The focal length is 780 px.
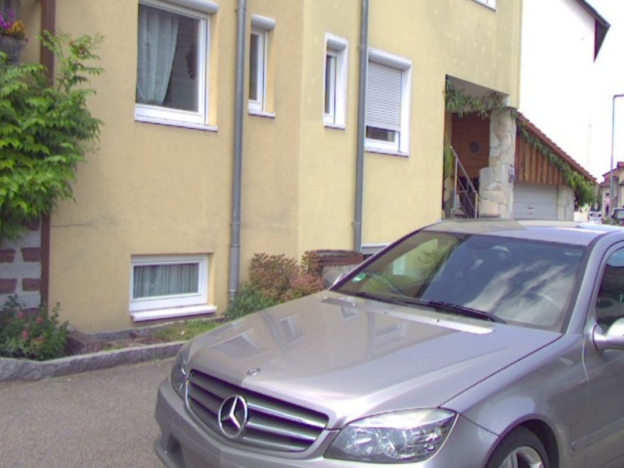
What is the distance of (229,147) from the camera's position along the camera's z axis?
8.78 m

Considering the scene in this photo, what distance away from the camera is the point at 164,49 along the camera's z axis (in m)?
8.33

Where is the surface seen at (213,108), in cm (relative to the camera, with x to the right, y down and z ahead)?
(-112, -135, 863)

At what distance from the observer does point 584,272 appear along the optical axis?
395 centimetres

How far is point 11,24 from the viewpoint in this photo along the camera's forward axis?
20.4ft

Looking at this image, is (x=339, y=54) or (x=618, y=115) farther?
(x=618, y=115)

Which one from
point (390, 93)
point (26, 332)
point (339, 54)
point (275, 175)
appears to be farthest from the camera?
point (390, 93)

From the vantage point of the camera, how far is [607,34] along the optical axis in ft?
85.3

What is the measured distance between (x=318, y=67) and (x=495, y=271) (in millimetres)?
5346

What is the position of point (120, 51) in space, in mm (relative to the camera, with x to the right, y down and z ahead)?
(-1871, -1713, 7419)

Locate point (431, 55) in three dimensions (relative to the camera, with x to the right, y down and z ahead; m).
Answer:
(1.83, -2.70, 12.43)

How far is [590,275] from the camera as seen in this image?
4.05 meters

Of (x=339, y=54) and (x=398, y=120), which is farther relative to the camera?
(x=398, y=120)

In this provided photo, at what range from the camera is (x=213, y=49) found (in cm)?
861

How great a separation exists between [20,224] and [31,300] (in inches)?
27.3

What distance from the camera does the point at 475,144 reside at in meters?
18.6

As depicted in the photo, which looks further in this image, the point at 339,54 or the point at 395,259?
the point at 339,54

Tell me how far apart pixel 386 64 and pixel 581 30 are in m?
15.2

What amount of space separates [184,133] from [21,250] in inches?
93.5

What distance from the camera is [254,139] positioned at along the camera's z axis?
9.15 meters

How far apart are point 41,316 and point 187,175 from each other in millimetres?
2423

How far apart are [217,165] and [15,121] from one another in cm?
294

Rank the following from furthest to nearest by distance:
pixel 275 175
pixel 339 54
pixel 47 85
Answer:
pixel 339 54 > pixel 275 175 > pixel 47 85
